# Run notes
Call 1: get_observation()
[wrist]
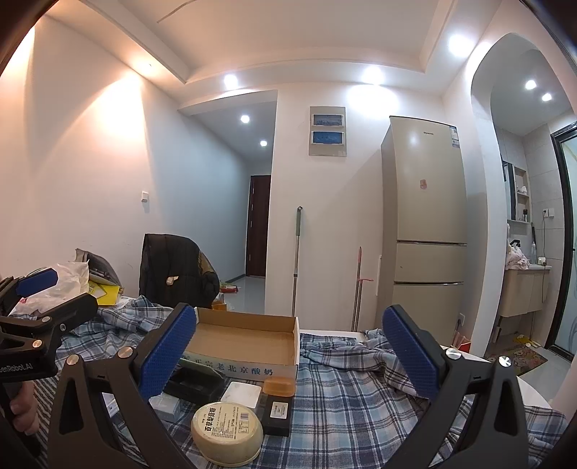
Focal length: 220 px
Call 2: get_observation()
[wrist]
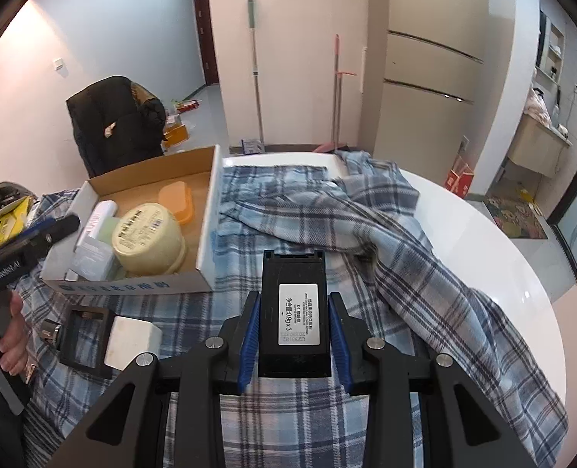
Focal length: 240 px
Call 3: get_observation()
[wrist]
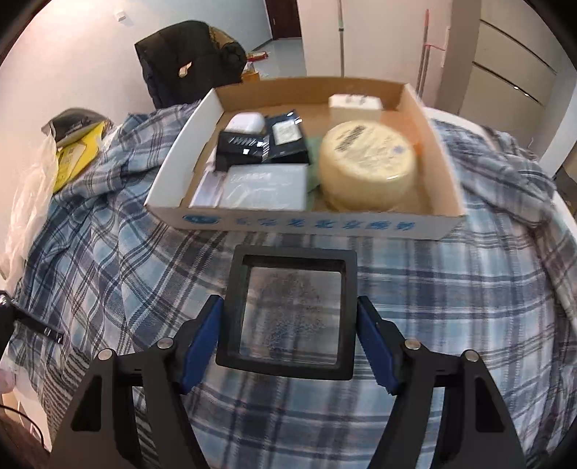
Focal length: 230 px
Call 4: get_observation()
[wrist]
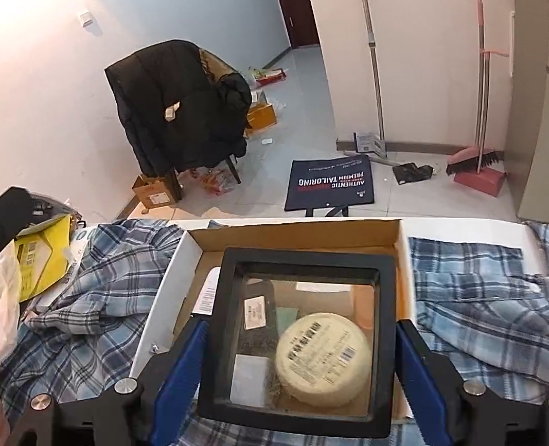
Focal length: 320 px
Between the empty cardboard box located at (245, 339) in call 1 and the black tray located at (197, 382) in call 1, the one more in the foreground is the black tray.
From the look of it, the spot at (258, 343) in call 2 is 4 inches from the camera.
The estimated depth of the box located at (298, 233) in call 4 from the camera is 13 inches.
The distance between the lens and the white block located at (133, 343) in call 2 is 6 inches.
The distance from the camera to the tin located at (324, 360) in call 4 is 4 inches.
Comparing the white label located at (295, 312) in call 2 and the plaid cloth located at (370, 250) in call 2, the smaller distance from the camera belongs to the white label.
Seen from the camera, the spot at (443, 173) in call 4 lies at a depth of 56 inches.
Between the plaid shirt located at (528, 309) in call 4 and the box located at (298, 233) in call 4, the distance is 9 inches.
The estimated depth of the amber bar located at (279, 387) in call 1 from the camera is 9 inches.
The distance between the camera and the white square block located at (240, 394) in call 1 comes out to 9 inches.
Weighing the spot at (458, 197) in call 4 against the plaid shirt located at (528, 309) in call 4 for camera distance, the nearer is the plaid shirt located at (528, 309) in call 4.
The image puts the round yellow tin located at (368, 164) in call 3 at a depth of 5 inches.
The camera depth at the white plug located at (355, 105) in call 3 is 6 inches.
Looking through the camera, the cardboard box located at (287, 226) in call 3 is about 6 inches away.
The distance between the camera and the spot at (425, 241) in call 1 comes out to 45 inches.
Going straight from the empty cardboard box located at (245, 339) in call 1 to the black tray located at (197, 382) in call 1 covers 7 inches.
